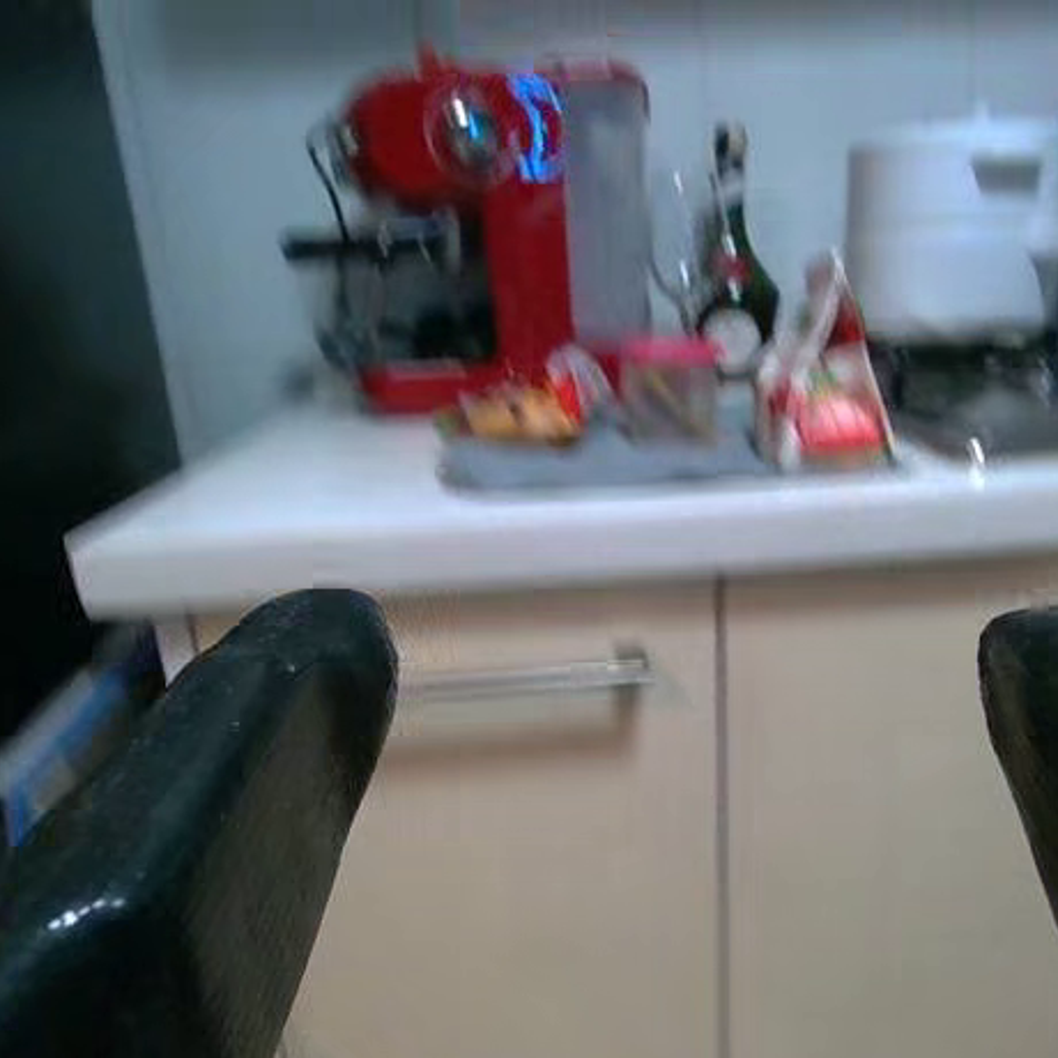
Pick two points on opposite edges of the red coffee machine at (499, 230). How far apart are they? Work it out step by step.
Real size ~ 26.6 cm
Edge pixels: (345, 233), (644, 228)
Size in the image = sqrt((644 - 345)**2 + (233 - 228)**2) = 299 px
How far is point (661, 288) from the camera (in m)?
0.893
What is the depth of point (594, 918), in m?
0.575
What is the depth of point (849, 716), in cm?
54.9
